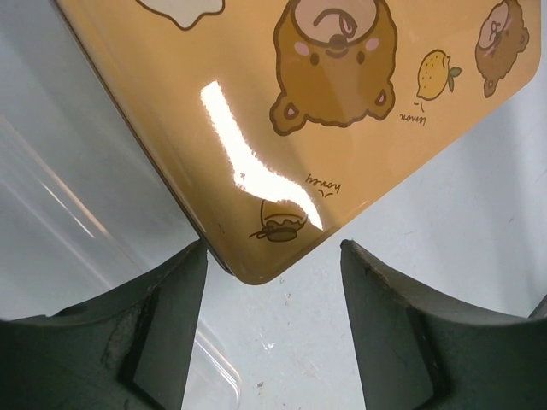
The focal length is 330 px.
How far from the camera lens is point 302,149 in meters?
0.12

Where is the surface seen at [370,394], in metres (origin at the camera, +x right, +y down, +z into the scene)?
(0.030, 0.059, 0.104)

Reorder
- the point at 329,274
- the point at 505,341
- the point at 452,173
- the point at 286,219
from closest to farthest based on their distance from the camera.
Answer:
1. the point at 505,341
2. the point at 286,219
3. the point at 329,274
4. the point at 452,173

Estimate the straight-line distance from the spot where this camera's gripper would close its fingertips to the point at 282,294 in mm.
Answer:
61

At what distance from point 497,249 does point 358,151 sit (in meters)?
0.27

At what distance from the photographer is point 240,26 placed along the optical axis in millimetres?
96

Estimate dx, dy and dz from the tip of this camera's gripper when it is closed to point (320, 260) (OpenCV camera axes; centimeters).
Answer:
(2.9, 1.5, 5.8)

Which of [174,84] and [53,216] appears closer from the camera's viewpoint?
[174,84]

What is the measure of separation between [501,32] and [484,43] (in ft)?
0.04

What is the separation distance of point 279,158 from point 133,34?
0.181ft

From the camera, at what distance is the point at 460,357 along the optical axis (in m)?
0.05

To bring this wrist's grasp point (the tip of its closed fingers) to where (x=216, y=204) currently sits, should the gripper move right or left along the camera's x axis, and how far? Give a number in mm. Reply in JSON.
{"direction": "left", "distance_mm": 18}

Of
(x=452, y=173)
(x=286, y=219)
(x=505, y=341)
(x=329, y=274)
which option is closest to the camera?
(x=505, y=341)

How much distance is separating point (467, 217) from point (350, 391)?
17.2 cm

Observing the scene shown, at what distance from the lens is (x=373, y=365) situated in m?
0.10

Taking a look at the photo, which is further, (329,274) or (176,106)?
(329,274)

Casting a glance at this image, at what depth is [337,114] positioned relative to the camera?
4.74 inches

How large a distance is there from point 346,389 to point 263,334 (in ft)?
0.35

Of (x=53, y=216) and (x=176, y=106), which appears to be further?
(x=53, y=216)

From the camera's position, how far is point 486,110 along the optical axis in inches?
6.26

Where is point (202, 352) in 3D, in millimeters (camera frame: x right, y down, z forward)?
(-41, 80, 183)

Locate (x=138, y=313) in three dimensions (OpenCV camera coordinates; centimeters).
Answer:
(-3.2, 2.5, 7.8)

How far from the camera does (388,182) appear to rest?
0.465ft

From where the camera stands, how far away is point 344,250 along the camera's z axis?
0.469ft

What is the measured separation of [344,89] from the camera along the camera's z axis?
119 millimetres

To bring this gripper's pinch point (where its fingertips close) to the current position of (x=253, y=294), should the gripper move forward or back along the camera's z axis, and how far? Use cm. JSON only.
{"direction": "forward", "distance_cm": 4.0}

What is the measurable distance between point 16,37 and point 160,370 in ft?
0.39
